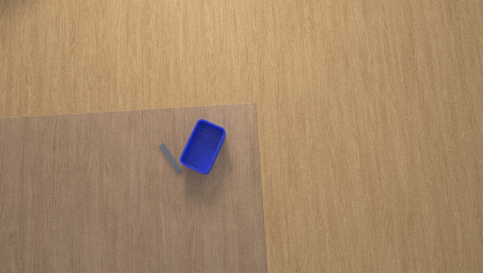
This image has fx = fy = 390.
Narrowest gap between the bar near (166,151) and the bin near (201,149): 1.2 cm
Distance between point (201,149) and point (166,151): 10.3 cm
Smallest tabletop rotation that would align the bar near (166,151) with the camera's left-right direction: 55 degrees
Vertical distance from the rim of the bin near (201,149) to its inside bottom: 4.8 cm
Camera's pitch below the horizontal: 80 degrees
